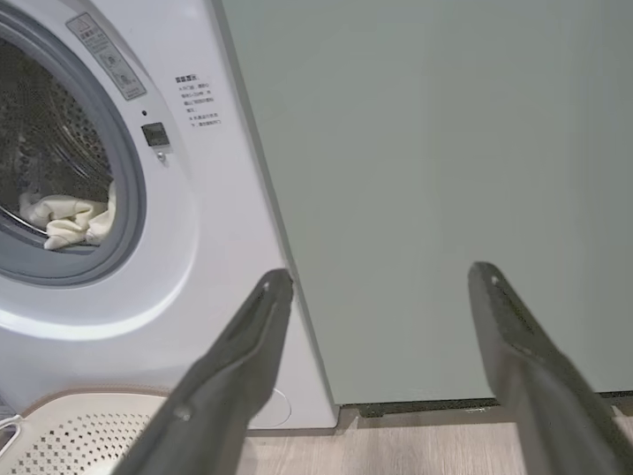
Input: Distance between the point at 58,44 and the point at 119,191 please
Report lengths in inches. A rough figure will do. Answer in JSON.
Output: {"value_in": 6}
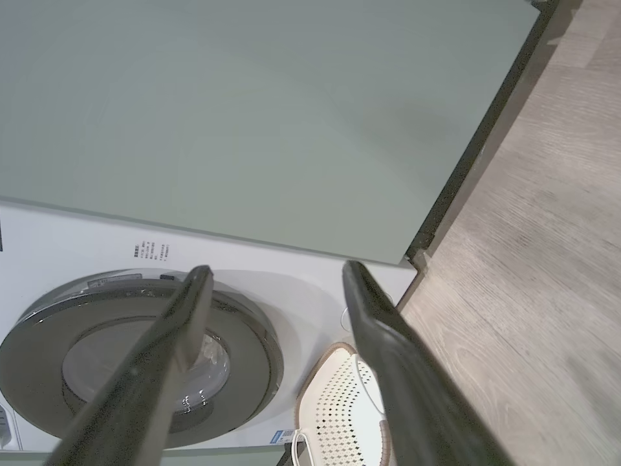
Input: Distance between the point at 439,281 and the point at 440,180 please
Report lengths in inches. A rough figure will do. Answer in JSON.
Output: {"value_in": 8}
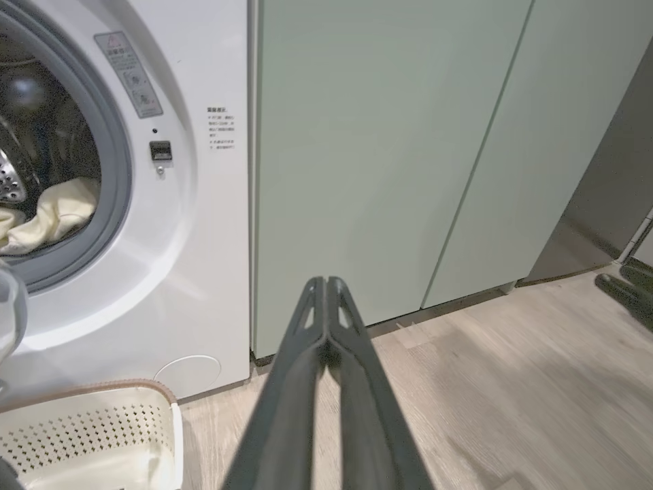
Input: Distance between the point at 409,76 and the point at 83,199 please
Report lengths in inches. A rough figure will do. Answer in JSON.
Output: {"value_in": 17}
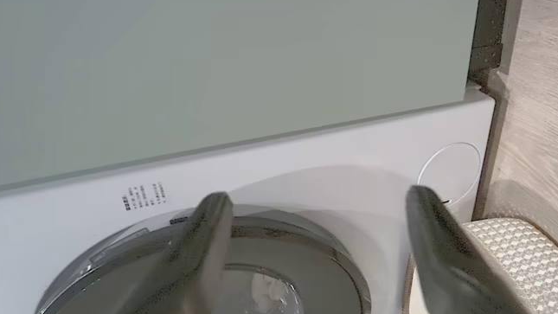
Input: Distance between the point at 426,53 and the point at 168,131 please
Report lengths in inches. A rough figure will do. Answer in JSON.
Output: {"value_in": 12}
